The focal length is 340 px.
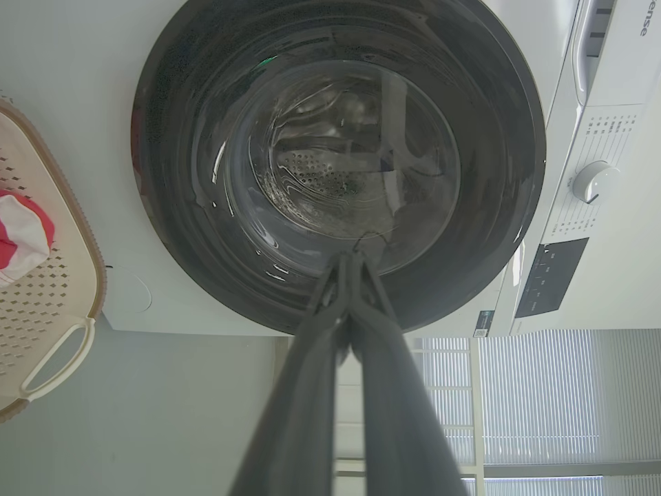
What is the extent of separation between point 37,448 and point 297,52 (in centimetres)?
70.8

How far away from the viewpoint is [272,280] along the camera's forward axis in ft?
1.667

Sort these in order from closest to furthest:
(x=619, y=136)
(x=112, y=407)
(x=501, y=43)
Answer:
(x=501, y=43) < (x=619, y=136) < (x=112, y=407)

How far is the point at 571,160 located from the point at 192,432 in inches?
44.40

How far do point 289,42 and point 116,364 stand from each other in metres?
0.711

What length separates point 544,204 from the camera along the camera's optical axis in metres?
0.434

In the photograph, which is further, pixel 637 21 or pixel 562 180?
pixel 562 180

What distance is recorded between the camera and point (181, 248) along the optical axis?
0.467m

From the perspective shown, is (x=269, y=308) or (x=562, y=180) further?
(x=269, y=308)

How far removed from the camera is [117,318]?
658mm

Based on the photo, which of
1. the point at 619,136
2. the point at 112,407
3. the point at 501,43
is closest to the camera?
the point at 501,43

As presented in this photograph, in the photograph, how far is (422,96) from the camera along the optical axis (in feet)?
1.253

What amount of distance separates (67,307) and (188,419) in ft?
2.127

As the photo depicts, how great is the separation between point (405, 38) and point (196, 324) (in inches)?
22.17

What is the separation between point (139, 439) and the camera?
31.21 inches

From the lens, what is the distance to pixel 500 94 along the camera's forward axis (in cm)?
32.7

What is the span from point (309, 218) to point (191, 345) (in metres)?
0.665

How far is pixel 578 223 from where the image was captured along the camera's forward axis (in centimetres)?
45.6

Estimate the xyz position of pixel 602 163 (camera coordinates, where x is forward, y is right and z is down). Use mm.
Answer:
(396, 355, -110)

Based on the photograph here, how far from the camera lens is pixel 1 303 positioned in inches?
18.49

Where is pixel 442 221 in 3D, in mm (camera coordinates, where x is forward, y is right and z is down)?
(452, 154, -37)

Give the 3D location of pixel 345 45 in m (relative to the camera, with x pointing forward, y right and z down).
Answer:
(0.352, 0.015, -0.218)
